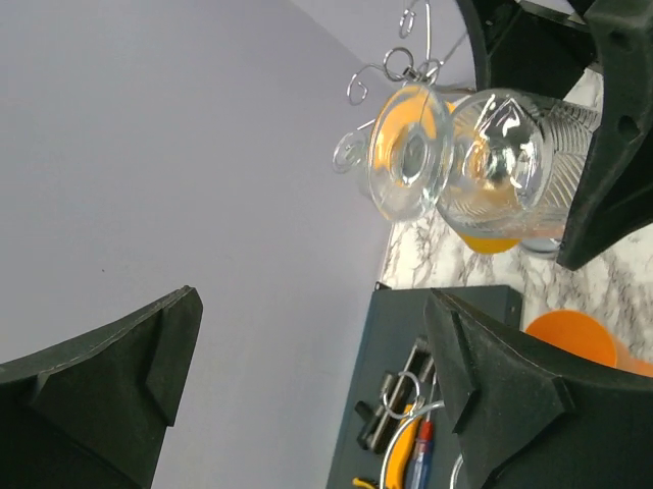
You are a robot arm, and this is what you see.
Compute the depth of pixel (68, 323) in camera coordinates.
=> 54.6 centimeters or so.
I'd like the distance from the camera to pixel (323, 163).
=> Approximately 82.6 centimeters.
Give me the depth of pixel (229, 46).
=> 73.0 centimeters from the camera.
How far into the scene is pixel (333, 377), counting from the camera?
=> That's 77.8 centimeters.
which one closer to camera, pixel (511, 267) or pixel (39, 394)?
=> Pixel (39, 394) is in front.
